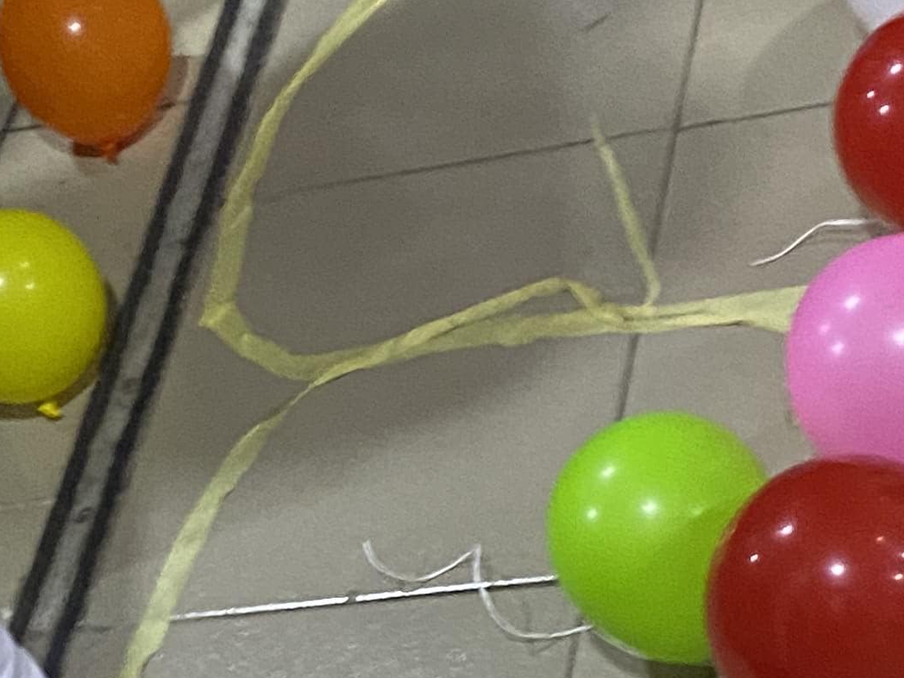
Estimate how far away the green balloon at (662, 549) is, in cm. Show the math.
Edges: (697, 415), (625, 648)
True size: about 18.7 cm
Size in pixels = sqrt((697 - 625)^2 + (648 - 415)^2) = 244 px
Focal length: about 2360 px
Distance = focal length * true size / size in pixels = 2360 * 18.7 / 244 = 180.9 cm
